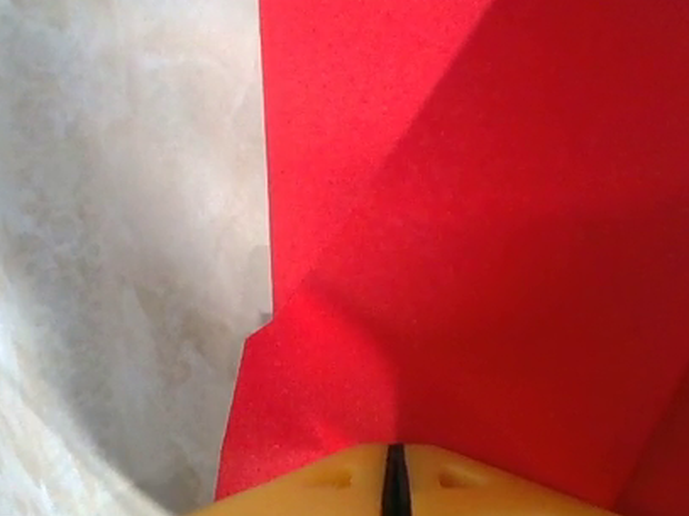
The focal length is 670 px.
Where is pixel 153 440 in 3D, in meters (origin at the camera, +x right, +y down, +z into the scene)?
(-0.043, 0.041, 0.154)

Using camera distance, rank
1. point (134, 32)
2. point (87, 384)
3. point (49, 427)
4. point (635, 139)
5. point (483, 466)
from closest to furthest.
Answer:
point (635, 139)
point (483, 466)
point (134, 32)
point (87, 384)
point (49, 427)

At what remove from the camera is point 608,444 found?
70 mm

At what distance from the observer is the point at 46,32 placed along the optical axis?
0.141m

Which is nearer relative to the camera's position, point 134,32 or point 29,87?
point 134,32

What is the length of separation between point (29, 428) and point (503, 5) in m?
0.205

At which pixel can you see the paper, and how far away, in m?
(600, 220), 0.064 m

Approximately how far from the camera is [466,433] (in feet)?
0.276

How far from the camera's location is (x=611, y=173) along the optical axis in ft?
0.204

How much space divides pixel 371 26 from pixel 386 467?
2.16 inches

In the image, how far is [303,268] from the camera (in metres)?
0.099

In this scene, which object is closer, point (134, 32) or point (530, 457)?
point (530, 457)

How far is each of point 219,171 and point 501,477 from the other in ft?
0.210

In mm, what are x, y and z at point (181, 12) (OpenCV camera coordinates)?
(-26, -39, 106)

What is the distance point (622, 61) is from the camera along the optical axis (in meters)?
0.059

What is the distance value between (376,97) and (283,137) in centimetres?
1.9

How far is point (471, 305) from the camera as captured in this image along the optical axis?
0.256 ft

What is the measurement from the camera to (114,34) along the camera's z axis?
4.81 inches
